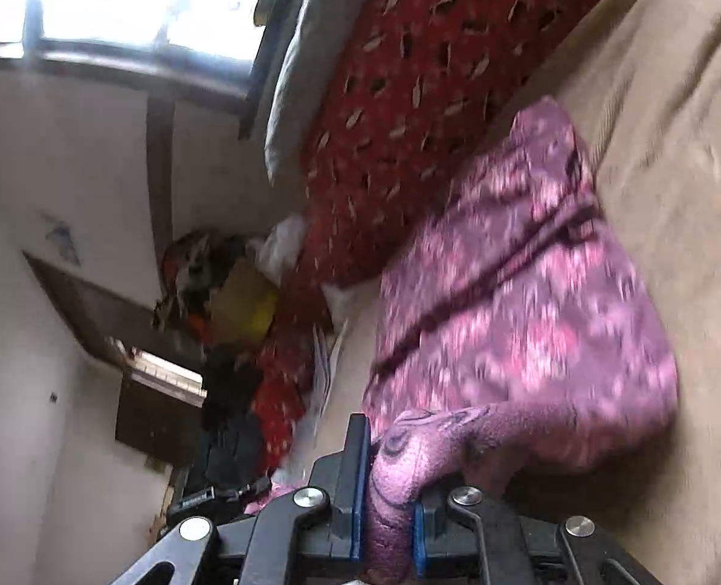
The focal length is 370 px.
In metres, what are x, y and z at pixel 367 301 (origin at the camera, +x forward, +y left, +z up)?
(0.841, -0.016, -0.020)

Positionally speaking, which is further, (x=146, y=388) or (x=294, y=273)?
(x=146, y=388)

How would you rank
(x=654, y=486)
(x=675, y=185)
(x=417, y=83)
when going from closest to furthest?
(x=654, y=486), (x=675, y=185), (x=417, y=83)

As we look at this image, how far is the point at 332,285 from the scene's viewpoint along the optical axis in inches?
41.16

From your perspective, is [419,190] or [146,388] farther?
[146,388]

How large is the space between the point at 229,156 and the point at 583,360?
3.827 feet

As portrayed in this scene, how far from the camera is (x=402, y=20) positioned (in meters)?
0.46

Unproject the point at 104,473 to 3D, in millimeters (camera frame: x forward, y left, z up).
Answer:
(3061, 2913, -1917)

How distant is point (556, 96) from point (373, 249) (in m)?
0.59

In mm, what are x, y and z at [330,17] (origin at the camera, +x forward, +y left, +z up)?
(477, 53, 444)

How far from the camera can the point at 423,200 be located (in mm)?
742

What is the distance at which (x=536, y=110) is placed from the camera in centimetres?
35.0

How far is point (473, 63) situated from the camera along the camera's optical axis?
49.2 cm

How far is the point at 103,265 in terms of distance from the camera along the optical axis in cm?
178.3

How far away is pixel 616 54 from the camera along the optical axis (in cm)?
24.9

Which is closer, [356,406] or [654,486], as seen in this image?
[654,486]

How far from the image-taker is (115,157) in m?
1.15

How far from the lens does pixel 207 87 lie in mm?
914

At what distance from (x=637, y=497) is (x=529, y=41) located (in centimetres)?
58.3

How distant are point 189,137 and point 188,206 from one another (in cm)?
31.2

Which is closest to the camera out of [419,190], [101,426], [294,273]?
[419,190]

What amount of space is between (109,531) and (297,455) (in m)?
3.90

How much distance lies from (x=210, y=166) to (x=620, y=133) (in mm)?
1196
